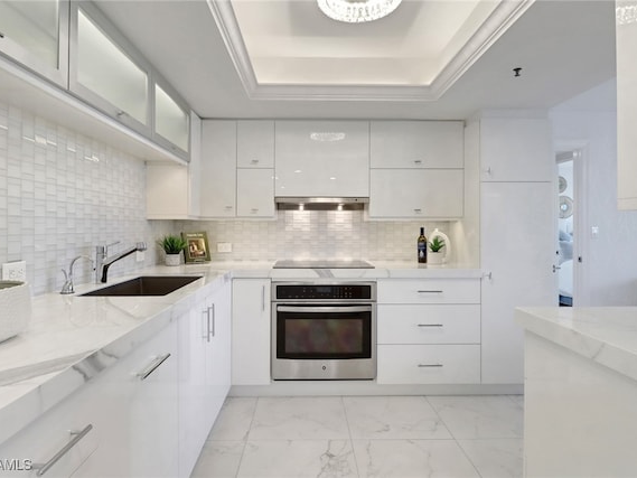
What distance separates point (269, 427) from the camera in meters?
2.19

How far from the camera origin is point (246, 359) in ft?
8.44

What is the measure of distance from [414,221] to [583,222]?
5.52ft

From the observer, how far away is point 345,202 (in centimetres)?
293

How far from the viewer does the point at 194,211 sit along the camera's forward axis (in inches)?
108

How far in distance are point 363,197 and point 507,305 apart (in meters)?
1.35

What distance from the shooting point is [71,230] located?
5.73ft

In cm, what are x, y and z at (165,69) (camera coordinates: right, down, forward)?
(-87, -96, 201)

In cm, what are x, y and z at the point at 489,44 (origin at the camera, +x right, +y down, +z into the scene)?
(85, -97, 179)

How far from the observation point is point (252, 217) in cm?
290

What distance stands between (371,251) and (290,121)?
1.33 m

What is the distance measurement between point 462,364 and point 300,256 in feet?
5.09

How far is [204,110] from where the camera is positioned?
2.67m

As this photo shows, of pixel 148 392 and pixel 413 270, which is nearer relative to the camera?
pixel 148 392

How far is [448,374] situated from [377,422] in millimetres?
707

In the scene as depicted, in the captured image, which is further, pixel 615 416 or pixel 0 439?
pixel 615 416

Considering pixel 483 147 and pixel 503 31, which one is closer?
pixel 503 31

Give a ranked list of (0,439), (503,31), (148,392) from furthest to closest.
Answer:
(503,31) > (148,392) > (0,439)

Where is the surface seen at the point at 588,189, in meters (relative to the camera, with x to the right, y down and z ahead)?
(2.54, -0.47, 3.41)

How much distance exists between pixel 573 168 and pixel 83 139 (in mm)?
4064

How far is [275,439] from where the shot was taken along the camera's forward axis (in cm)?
205

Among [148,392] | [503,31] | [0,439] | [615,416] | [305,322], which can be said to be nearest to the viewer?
[0,439]

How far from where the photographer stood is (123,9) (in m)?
1.47
